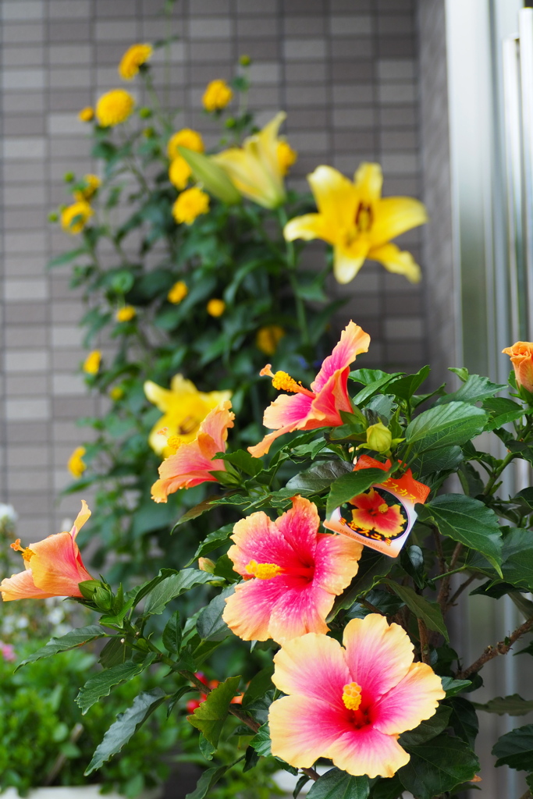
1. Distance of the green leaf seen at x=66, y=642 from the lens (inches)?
35.0in
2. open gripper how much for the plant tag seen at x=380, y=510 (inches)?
2.6in
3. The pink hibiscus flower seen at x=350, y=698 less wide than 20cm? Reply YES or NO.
YES
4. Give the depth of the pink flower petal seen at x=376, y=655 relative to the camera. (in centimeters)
79.9cm
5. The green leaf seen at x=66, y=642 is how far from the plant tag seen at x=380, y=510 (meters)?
0.280m
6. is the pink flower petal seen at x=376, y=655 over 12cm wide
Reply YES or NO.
NO
